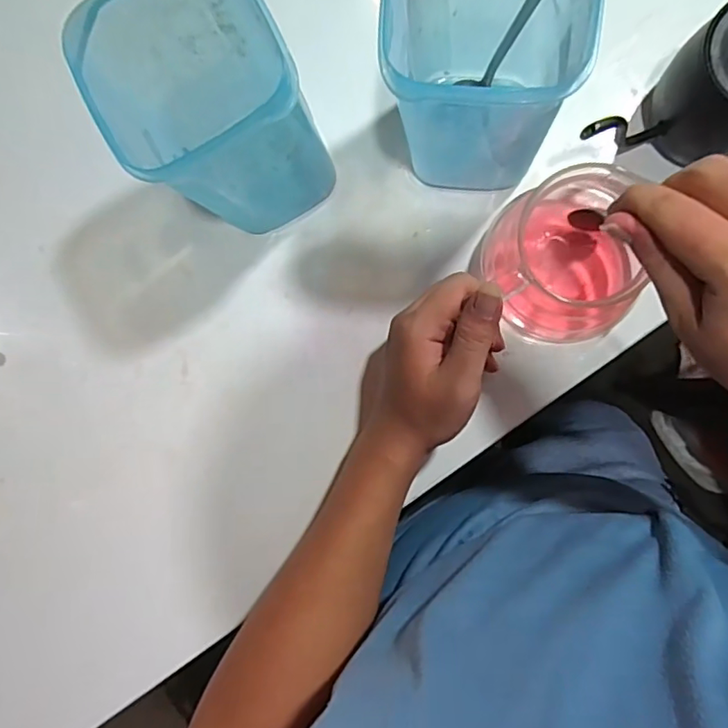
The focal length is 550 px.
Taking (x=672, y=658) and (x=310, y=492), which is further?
(x=310, y=492)

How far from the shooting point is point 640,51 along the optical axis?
0.37m

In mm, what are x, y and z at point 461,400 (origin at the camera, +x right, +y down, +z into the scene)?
(56, 21, 316)

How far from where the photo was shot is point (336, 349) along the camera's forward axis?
405 mm

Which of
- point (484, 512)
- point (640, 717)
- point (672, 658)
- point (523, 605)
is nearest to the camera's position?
point (640, 717)

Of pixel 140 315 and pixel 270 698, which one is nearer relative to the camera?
pixel 270 698

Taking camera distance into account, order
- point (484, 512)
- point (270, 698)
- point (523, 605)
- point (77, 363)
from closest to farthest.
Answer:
point (523, 605), point (270, 698), point (484, 512), point (77, 363)

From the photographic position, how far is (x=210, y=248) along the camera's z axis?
419mm

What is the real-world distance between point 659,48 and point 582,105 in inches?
2.55

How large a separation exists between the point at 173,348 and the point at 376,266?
165mm

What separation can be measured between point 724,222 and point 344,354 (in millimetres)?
250

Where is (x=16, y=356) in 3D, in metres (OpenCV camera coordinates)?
(-0.273, -0.006, 0.442)

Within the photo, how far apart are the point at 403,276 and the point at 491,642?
24.3cm

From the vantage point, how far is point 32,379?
43.8cm

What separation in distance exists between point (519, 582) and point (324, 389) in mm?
187

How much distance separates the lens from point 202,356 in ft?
1.38

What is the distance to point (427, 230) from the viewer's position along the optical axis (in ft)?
1.30

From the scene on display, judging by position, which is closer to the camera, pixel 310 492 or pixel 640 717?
pixel 640 717

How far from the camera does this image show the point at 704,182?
0.743ft

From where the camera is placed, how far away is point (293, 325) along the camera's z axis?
16.07 inches

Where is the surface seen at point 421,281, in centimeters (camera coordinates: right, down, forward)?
(4.2, -5.9, 39.7)

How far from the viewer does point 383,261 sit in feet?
1.31

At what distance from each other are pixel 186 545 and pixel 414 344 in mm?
248
